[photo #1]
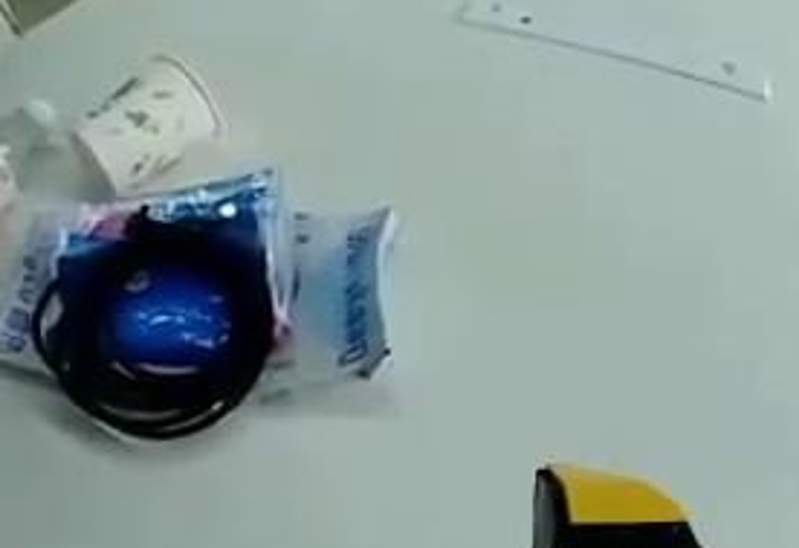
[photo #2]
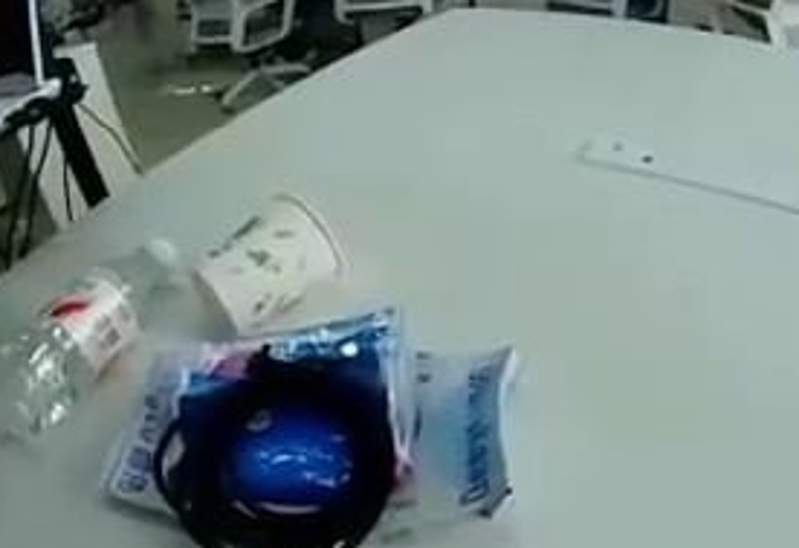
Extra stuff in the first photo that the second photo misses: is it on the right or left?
right

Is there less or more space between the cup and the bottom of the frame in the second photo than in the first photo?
less

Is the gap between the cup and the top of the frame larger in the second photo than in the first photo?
yes

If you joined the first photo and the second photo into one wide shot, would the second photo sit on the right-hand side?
no

